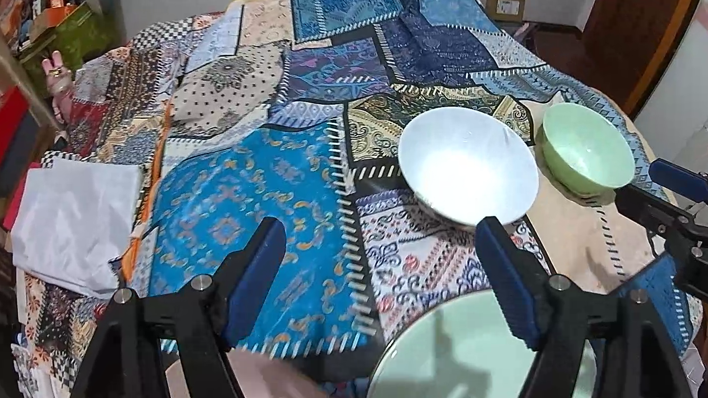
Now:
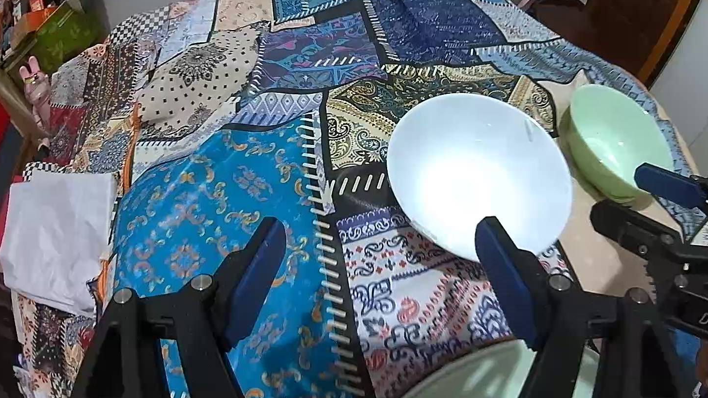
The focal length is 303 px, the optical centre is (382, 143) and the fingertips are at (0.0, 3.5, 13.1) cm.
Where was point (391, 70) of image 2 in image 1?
[399, 89]
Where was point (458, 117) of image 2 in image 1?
[453, 125]
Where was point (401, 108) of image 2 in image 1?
[407, 118]
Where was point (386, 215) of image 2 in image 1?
[395, 196]
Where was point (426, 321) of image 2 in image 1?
[424, 273]
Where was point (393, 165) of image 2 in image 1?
[403, 159]
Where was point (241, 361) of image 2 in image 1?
[272, 310]
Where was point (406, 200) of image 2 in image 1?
[416, 185]
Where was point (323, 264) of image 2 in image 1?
[344, 231]
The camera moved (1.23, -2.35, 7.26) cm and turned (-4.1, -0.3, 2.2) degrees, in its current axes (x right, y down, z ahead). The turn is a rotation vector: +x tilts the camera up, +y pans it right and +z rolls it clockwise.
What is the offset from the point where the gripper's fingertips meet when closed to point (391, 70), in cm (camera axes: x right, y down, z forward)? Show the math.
Same point in image 1: (399, 89)
Lens distortion: small
Corrected for the turn = (399, 89) rotated by (4.1, 0.3, -2.2) degrees = (398, 66)
Shift in x = 398 - 391 = 7 px, too small to triangulate
Estimated depth ≈ 35.9 cm
Right of the camera ≈ 1.1 cm
Down from the camera ≈ -8.8 cm
From the fingertips = (right, down, depth) - fingertips = (1.1, -8.8, 35.9) - (0.0, 3.5, 13.1) = (1.1, -12.3, 22.8) cm
Is that point where the fingertips would close? no
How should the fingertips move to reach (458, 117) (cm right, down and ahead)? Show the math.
Same point in image 1: (453, 125)
Lens distortion: small
Corrected for the turn = (453, 125) rotated by (4.1, 0.3, -2.2) degrees = (454, 100)
Shift in y = 100 - 117 = -17 px
Pixels from centre = 100 - 143 = -43 px
Depth = (focal length * move down - pixels from centre * move ahead) / shift = (303 * (-2.35) - (-43) * 7.26) / (-17) = (-712.05 - (-312.18)) / (-17) = -399.87 / (-17) = 23.5 cm
Right of the camera ≈ 6.1 cm
Down from the camera ≈ -2.0 cm
From the fingertips = (right, down, depth) - fingertips = (6.1, -2.0, 23.5) - (0.0, 3.5, 13.1) = (6.1, -5.5, 10.4) cm
Is that point where the fingertips would close? no
